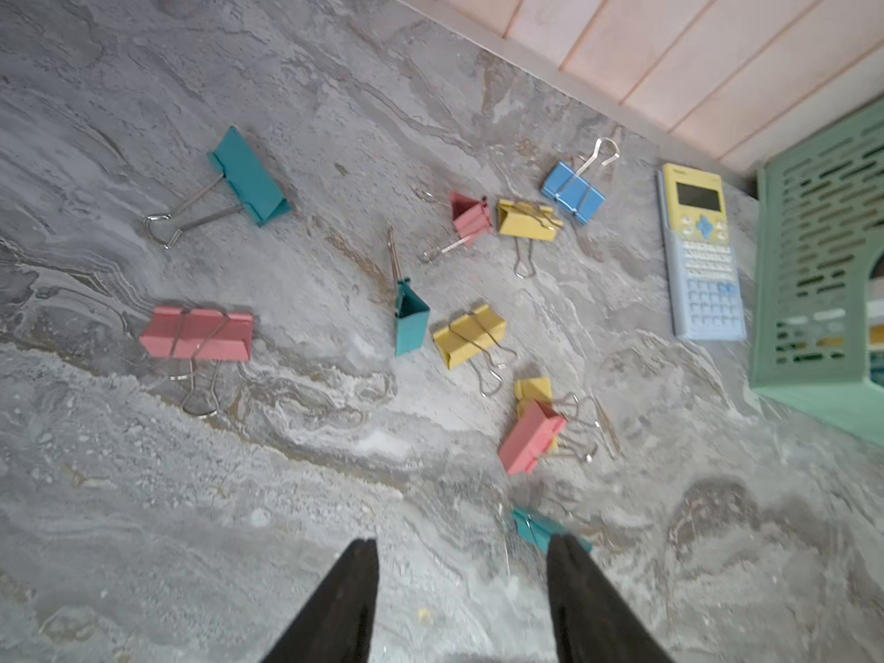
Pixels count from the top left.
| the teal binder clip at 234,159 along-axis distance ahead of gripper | 20 cm |
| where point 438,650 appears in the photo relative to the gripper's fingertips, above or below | below |
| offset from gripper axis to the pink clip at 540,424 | right 5 cm, then down 7 cm |
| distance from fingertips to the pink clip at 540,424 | 16 cm |
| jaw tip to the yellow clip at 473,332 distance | 18 cm |
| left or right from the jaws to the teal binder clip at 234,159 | left |
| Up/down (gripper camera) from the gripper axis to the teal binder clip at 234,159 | up |
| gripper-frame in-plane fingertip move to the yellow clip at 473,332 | right 1 cm, then down 3 cm |
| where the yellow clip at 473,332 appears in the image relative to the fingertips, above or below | above |
